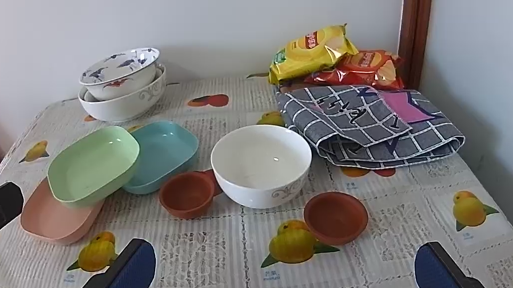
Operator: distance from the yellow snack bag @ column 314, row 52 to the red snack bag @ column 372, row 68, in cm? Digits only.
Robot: 11.7
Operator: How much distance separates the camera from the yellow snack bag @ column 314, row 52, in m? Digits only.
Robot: 0.570
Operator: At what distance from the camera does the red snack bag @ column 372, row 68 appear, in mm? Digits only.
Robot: 565
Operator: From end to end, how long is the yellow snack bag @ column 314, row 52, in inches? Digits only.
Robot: 6.6
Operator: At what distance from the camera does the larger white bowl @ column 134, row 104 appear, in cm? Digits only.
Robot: 50.8
